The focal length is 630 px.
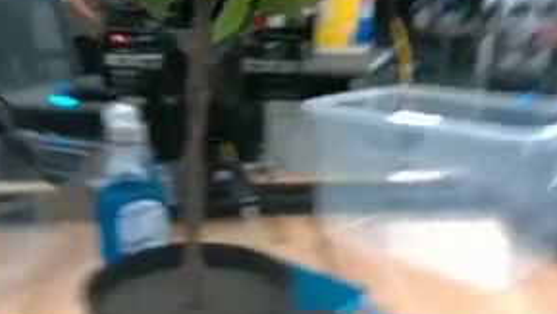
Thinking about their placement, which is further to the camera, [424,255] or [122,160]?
[424,255]

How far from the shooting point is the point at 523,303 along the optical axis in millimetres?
536

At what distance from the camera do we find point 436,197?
56.9 cm

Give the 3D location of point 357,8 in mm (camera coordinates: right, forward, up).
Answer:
(148, 1229, 277)

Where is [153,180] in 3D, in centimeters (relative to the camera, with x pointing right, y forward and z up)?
(-10.6, 52.7, -2.0)

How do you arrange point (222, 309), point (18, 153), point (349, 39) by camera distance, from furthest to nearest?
point (349, 39), point (18, 153), point (222, 309)

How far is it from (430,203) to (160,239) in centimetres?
24.6

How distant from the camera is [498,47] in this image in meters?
5.73

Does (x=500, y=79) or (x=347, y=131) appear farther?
(x=500, y=79)

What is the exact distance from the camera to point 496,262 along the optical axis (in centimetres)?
54.5

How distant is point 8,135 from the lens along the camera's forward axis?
2.405ft

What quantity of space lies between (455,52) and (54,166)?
18.990 feet

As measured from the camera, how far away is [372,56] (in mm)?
1211

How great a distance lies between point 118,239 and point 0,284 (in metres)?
0.14

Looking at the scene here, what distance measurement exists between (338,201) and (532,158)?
0.685 ft

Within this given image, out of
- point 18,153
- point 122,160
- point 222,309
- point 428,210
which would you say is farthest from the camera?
point 18,153

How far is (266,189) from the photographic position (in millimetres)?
794

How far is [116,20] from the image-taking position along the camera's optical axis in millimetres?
576

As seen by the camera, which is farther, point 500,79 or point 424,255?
point 500,79

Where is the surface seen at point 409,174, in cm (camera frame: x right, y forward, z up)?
(12.0, 58.2, -1.7)

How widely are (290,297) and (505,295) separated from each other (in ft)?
0.92

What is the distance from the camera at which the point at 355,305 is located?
516 mm

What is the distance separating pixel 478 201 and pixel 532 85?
5050 millimetres
